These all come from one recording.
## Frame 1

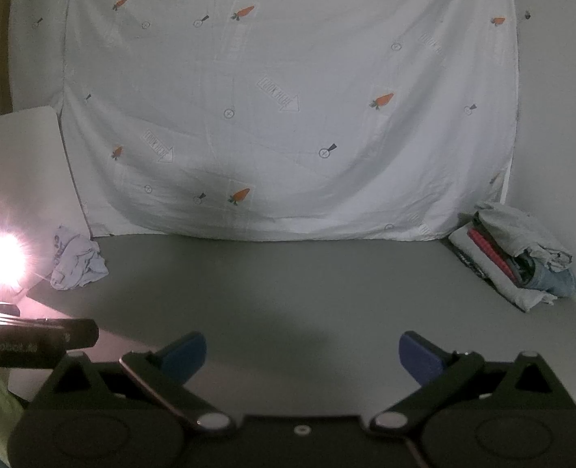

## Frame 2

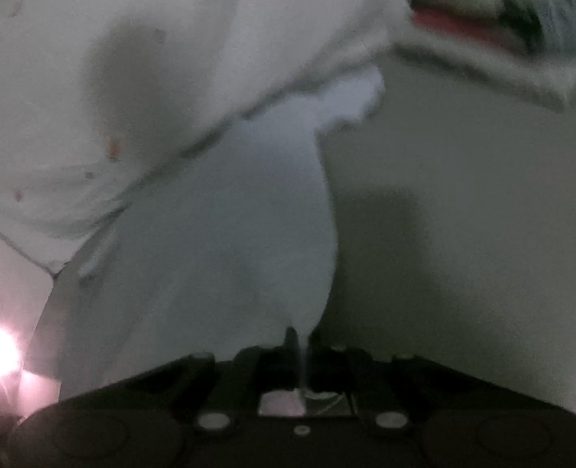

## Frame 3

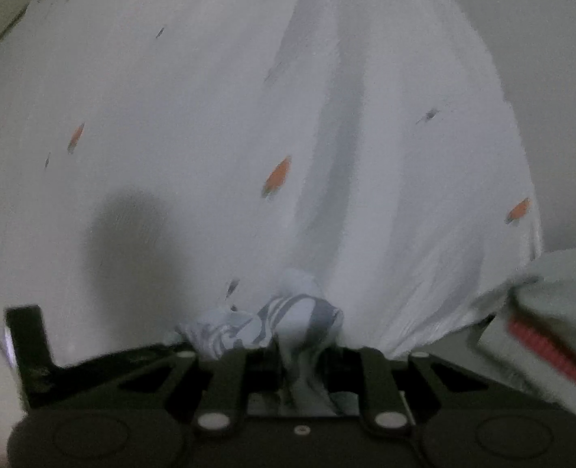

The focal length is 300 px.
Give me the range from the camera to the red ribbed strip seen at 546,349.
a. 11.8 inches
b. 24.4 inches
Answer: a.
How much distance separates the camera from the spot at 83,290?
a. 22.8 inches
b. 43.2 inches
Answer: a.
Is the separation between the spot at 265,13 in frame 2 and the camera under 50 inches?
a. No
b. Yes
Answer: b.
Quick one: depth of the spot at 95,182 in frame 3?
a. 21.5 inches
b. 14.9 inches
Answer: a.
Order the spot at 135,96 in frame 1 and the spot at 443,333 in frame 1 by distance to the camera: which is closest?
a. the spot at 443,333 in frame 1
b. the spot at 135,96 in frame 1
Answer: a.
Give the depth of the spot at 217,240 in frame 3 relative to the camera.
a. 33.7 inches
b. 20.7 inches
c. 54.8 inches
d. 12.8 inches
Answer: b.
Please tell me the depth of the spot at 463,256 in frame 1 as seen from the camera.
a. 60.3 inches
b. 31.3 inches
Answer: b.
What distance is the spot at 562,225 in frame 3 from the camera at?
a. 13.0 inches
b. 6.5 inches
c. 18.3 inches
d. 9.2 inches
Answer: c.
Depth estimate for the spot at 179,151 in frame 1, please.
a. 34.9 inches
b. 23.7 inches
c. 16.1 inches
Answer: a.
